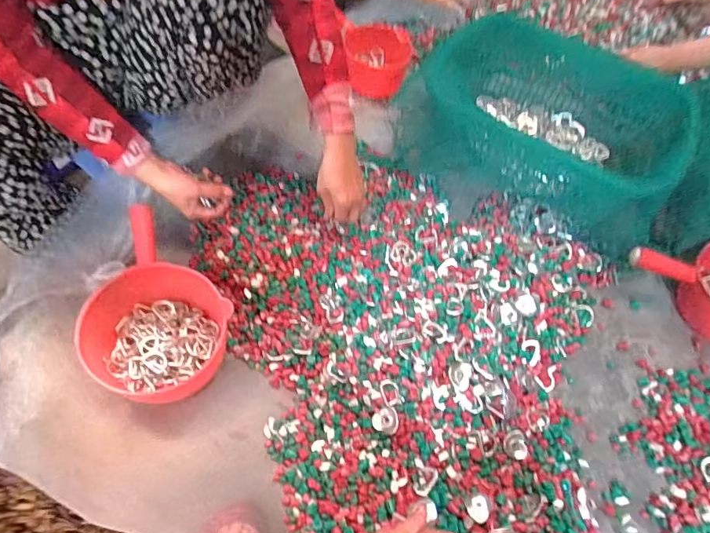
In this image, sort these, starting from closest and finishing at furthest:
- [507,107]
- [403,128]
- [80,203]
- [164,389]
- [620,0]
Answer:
[164,389], [80,203], [403,128], [507,107], [620,0]

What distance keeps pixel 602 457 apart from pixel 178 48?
0.82 metres

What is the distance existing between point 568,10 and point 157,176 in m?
1.09

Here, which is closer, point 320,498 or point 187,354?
point 320,498

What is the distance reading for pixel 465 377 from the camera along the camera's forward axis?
0.64 m

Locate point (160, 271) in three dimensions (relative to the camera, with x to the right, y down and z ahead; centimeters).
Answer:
(-28.3, 0.8, 65.7)

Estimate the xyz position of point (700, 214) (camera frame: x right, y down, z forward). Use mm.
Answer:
(616, -91, 811)

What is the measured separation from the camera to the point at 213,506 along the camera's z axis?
0.56 metres

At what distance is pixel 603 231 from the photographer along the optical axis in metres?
0.84

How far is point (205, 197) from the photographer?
2.283ft

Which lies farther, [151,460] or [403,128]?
[403,128]

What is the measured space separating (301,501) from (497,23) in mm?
1004

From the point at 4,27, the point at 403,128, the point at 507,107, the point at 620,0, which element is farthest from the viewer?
the point at 620,0

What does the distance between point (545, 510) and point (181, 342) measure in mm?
561

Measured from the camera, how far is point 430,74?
0.83 m

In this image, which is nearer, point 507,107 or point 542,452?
point 542,452

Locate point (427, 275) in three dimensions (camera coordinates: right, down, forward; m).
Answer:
(0.121, 0.017, 0.749)

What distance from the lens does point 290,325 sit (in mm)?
687

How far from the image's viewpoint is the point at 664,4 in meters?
1.26

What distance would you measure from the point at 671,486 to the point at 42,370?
92.6cm

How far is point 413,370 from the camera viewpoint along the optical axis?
2.081 ft

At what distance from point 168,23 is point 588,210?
747 millimetres

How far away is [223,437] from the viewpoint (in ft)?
2.03
